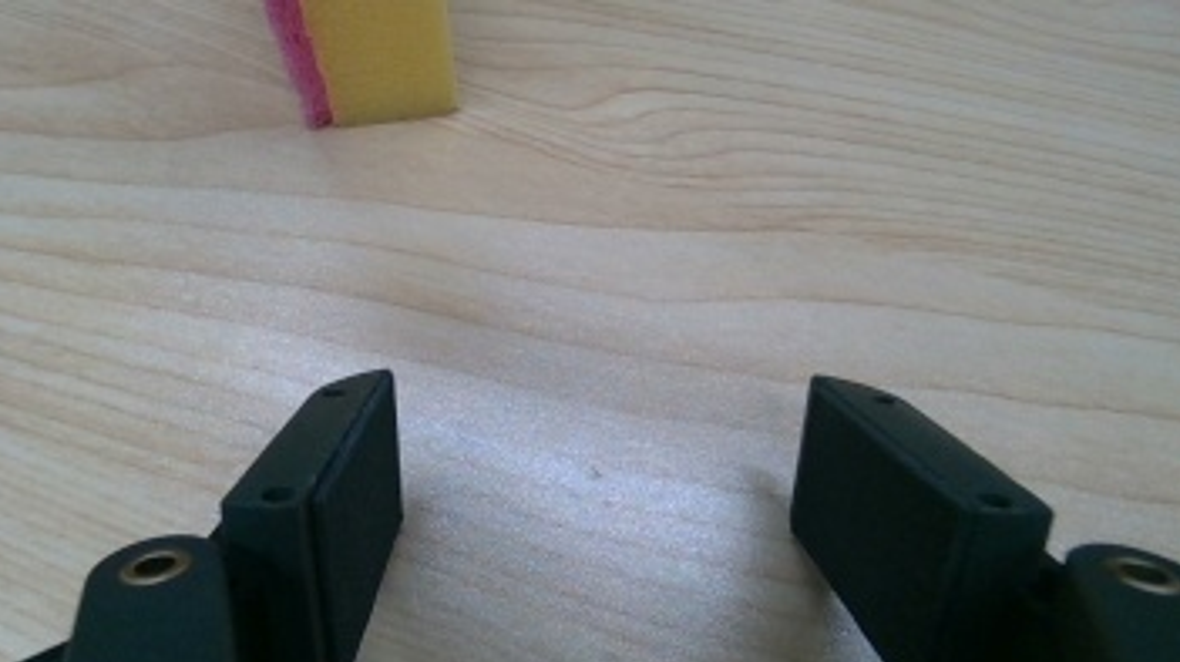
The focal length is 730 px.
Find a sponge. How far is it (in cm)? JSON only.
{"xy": [364, 48], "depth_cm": 13.3}
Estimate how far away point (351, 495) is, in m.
0.076
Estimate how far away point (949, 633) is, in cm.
6.9
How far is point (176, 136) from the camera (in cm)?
14.7
